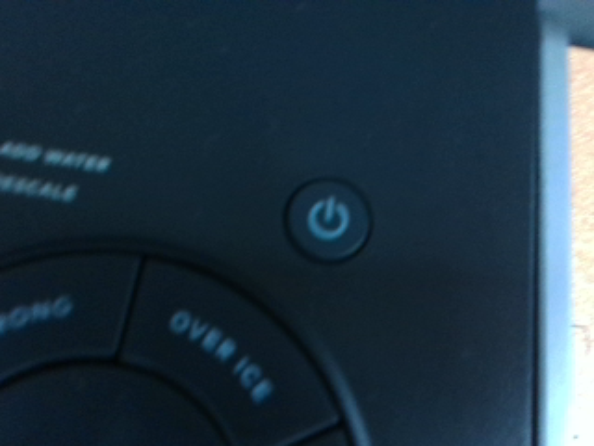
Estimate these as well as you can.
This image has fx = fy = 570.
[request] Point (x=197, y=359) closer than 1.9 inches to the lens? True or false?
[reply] False
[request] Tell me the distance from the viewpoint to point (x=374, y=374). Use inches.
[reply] Around 2.9 inches
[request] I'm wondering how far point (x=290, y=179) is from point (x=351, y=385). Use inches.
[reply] Around 1.2 inches
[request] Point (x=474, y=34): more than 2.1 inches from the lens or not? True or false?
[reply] True
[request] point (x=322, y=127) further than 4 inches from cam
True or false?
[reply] False
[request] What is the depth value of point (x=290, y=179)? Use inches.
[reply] Around 3.2 inches
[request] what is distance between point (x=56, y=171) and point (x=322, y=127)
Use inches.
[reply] Around 1.5 inches
